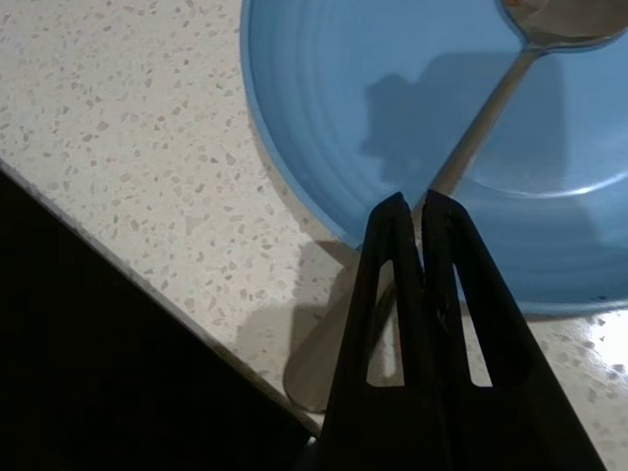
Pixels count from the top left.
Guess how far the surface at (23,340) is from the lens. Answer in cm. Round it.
about 20 cm
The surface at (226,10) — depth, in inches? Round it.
about 8 in
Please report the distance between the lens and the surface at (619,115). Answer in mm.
about 168 mm
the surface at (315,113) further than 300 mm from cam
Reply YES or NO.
NO
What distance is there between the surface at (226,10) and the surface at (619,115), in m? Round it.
about 0.14 m
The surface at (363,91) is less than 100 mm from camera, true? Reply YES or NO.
NO
